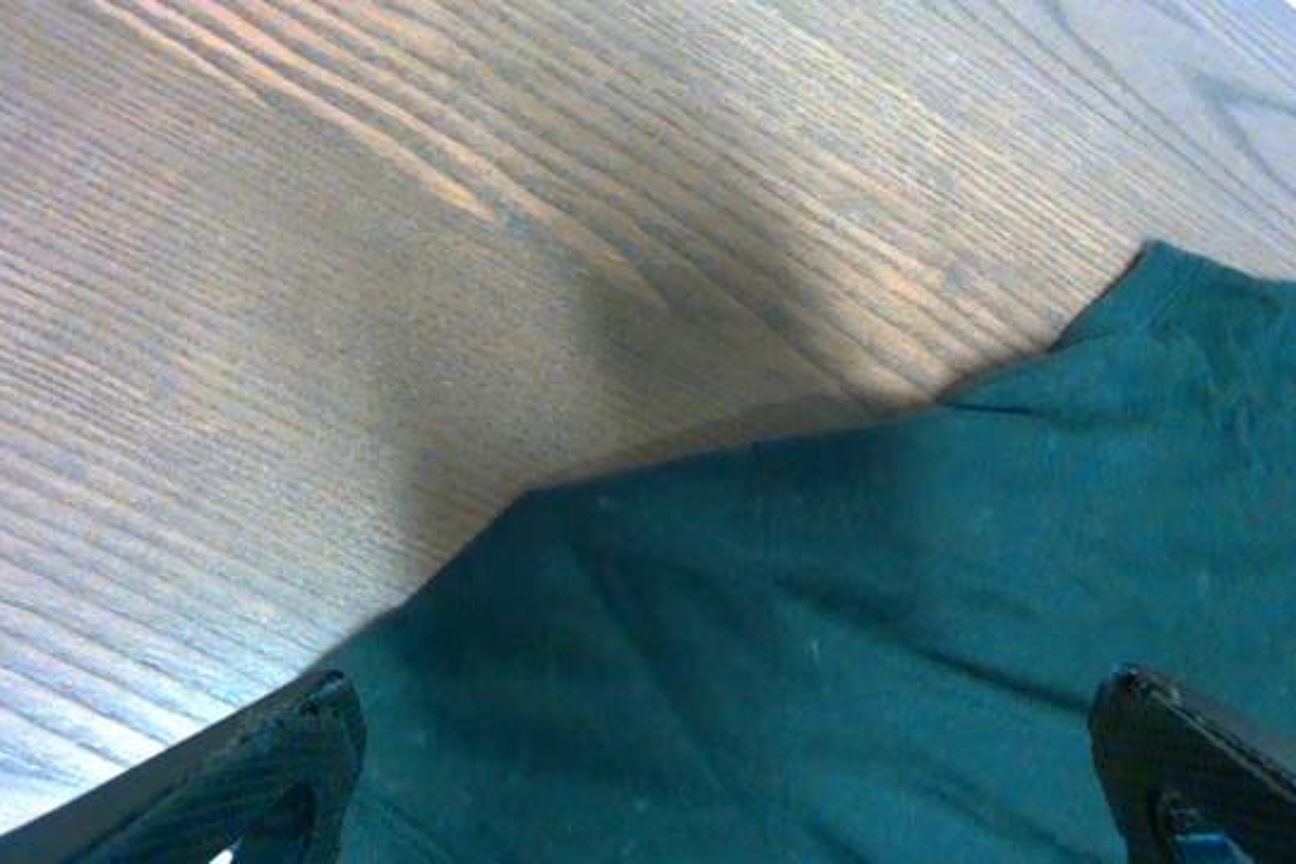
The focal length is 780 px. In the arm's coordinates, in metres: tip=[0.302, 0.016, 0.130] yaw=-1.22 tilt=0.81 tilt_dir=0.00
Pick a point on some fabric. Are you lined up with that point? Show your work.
Fabric: at (759, 651)
Where the gripper would land, going straight down: (558, 682)
Error right in the image ~ 0.061 m
Error up in the image ~ 0.010 m
Image right, in the arm's axes = (cos(yaw), sin(yaw)) = (cos(-1.22), sin(-1.22)) = (0.344, -0.939)
Image up, in the arm's axes = (-sin(yaw), cos(yaw)) = (0.939, 0.344)
Move = error right * image right + error up * image up = 0.061 * (0.344, -0.939) + 0.010 * (0.939, 0.344) = (0.030, -0.054) m
Target = tip + move = (0.302, 0.016) + (0.030, -0.054) = (0.332, -0.038) m
Distance to move = sqrt(0.030**2 + (-0.054)**2) = 0.062 m
Lined up (within 0.02 m)? 0.062 >= 0.02, so no
